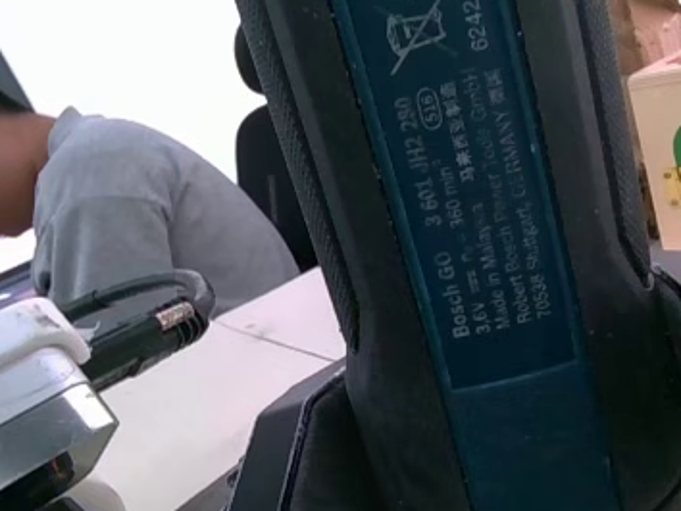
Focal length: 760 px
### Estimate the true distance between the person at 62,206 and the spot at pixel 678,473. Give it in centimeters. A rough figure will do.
98 cm

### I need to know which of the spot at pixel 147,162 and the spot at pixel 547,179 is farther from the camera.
The spot at pixel 147,162

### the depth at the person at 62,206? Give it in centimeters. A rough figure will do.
98 cm

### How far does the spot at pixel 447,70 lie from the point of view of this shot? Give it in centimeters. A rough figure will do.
7 cm

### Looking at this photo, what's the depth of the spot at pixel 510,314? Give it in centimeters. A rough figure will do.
7 cm

